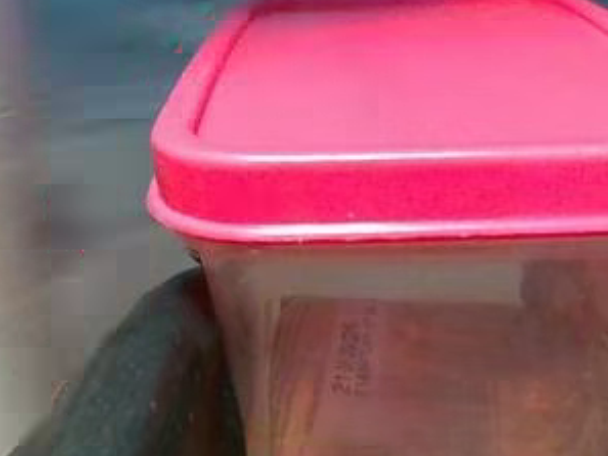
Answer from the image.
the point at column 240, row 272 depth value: 8.3 cm.
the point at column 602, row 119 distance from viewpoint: 8.0 cm.
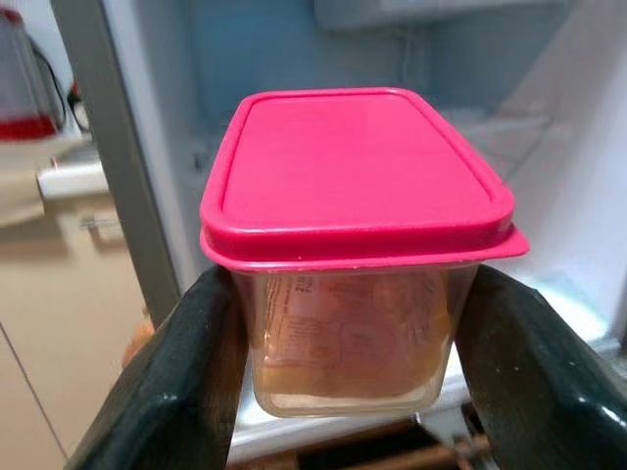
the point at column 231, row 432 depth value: 8.8 cm.
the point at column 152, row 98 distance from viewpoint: 21.5 cm.
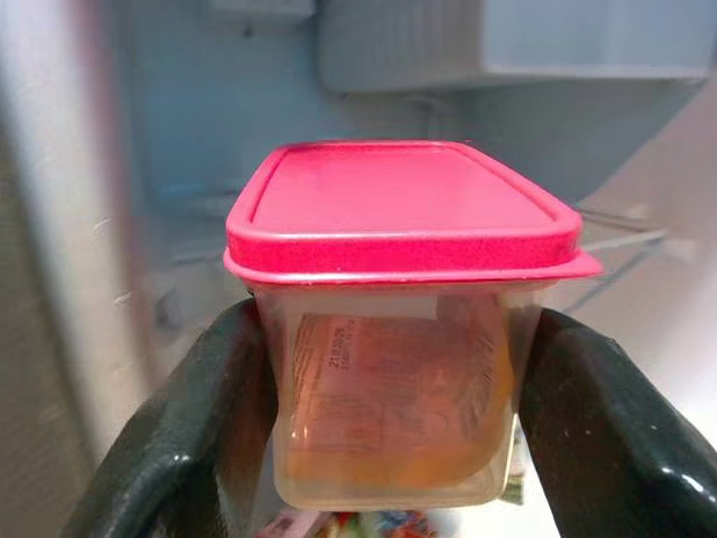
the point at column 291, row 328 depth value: 8.4 cm.
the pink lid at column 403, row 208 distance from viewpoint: 8.7 cm.
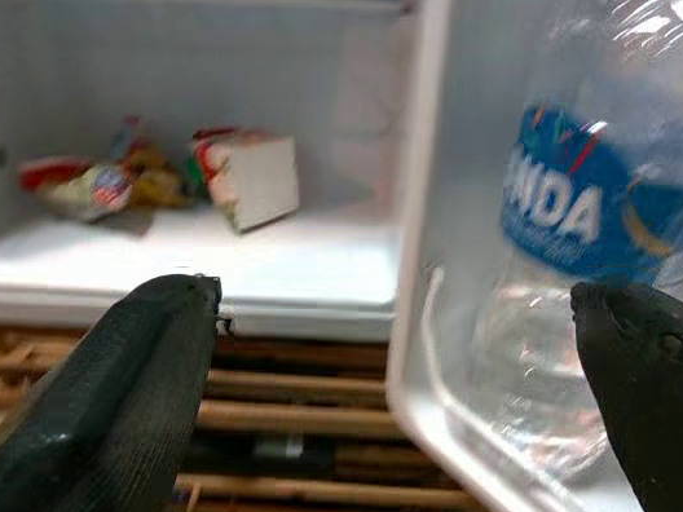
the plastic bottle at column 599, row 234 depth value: 14.5 cm.
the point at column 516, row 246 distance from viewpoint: 16.8 cm.
